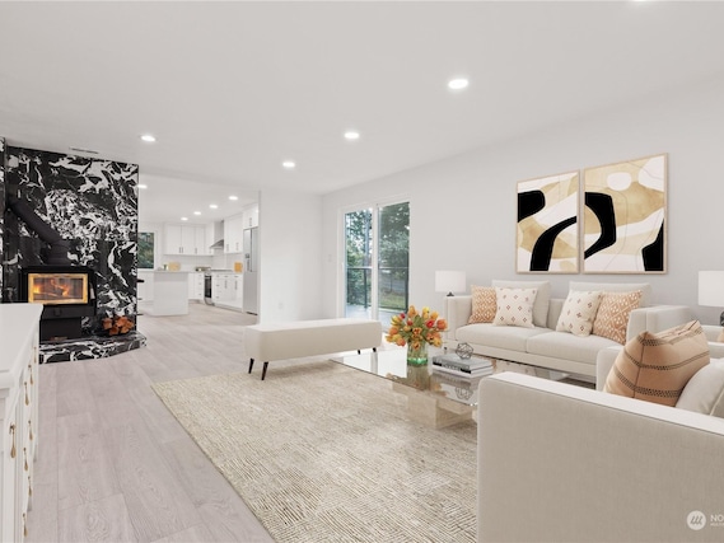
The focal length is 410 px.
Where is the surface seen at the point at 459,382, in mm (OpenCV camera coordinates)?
(614, 689, 2511)

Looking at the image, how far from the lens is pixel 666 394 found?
1060 mm

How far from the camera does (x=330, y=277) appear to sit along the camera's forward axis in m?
7.60

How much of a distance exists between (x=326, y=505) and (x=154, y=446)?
1.17 m

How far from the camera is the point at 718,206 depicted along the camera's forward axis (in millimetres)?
3008

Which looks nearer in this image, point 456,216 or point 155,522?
point 155,522

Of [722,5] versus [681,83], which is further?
[681,83]

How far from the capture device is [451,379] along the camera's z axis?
2568 millimetres

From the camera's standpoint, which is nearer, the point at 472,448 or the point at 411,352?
the point at 472,448

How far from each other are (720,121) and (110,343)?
6183 mm

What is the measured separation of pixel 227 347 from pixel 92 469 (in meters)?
3.15

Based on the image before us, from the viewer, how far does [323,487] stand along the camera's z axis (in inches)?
73.1

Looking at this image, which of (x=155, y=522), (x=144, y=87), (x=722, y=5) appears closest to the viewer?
(x=155, y=522)

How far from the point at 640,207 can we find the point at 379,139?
263 centimetres

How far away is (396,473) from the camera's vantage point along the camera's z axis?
1960 millimetres

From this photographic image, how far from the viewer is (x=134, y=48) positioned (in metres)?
2.73

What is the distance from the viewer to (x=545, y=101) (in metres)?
3.43

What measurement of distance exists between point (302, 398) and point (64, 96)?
3.19 metres

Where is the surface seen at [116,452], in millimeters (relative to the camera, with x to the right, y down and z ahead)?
(-1329, 980, 2246)

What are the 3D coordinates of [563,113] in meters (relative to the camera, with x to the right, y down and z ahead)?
(1.87, -1.47, 3.72)

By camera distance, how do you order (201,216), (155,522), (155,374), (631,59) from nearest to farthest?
(155,522) → (631,59) → (155,374) → (201,216)

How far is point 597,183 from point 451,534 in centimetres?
341

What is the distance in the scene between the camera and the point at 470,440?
91.0 inches
